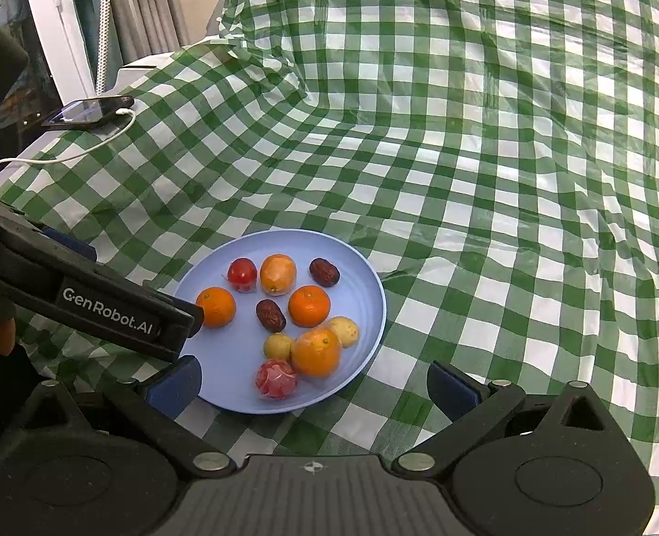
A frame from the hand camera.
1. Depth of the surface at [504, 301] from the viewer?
roughly 30.9 centimetres
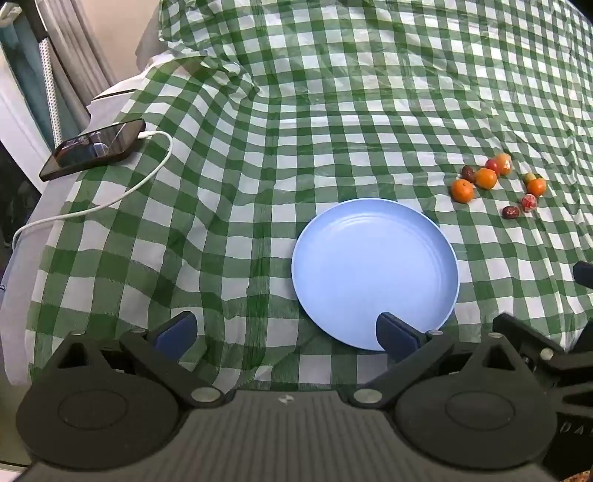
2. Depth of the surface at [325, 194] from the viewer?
roughly 39.7 centimetres
